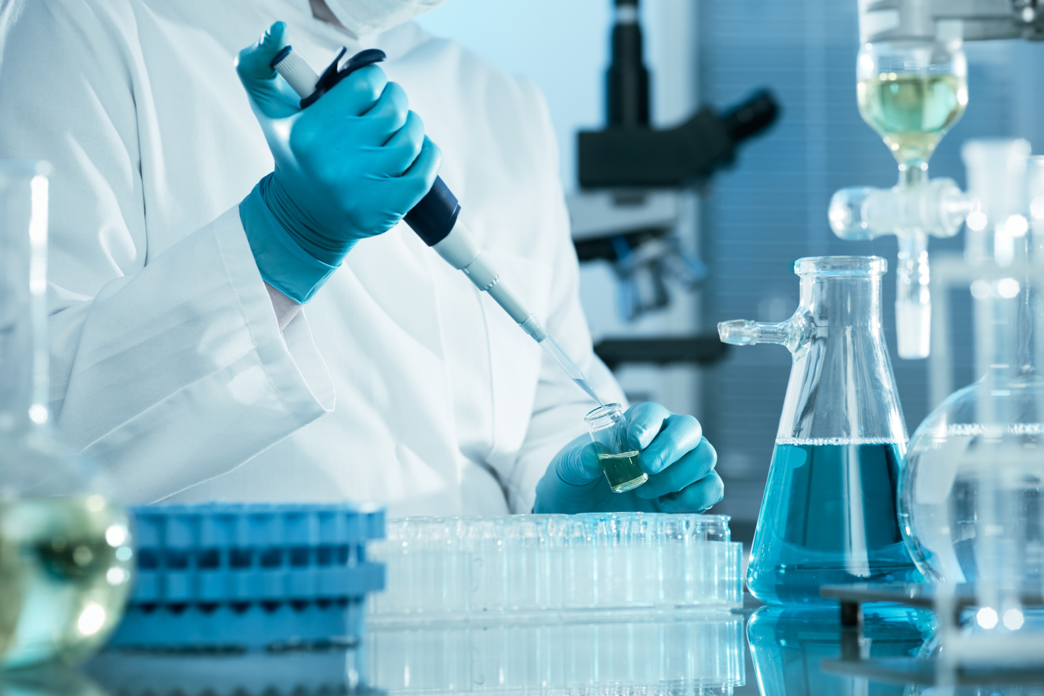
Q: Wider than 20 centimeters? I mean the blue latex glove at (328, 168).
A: no
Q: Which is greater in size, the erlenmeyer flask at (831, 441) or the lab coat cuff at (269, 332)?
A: the erlenmeyer flask
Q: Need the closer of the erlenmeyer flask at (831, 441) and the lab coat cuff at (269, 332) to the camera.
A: the erlenmeyer flask
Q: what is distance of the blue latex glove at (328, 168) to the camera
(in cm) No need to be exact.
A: ~108 centimeters
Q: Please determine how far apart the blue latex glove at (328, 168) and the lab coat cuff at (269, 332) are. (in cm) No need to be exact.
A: ~12 centimeters
